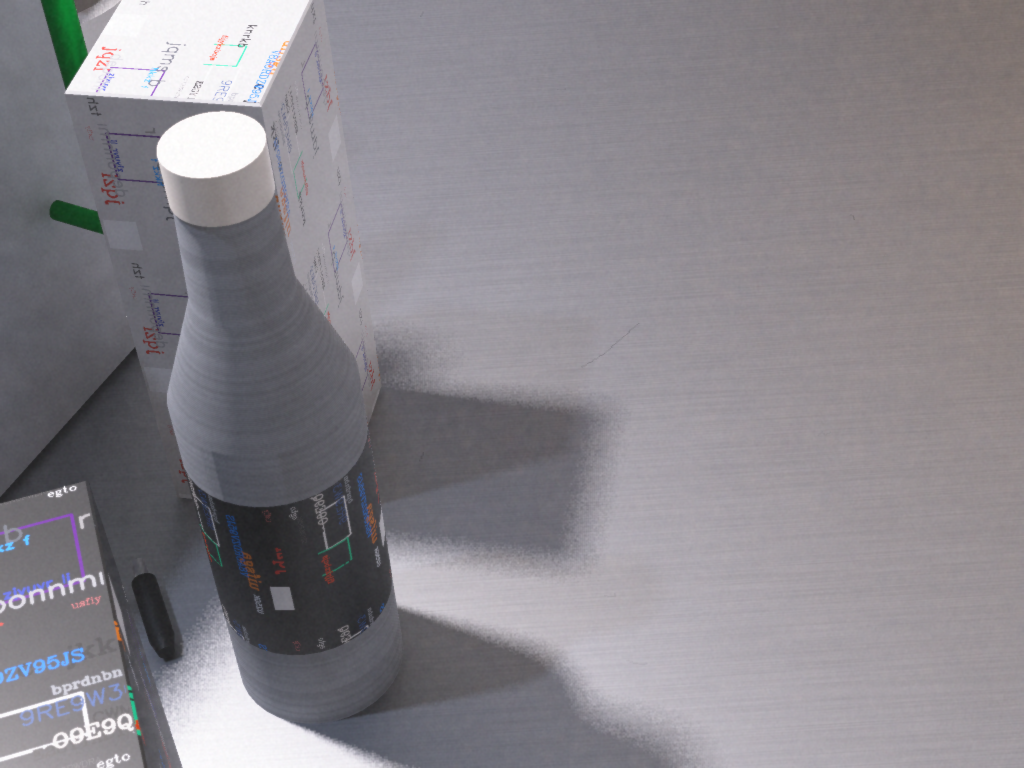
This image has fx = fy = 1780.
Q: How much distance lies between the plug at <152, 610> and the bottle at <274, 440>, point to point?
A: ~156 millimeters
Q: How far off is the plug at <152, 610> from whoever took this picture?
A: ~658 millimeters
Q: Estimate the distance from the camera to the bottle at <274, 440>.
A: ~531 millimeters
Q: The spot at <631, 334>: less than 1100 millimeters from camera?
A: Yes
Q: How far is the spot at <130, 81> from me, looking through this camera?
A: ~575 millimeters
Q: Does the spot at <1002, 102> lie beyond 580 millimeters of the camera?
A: Yes
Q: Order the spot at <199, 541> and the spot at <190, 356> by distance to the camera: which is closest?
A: The spot at <190, 356>
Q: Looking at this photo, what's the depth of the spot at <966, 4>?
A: ~928 millimeters
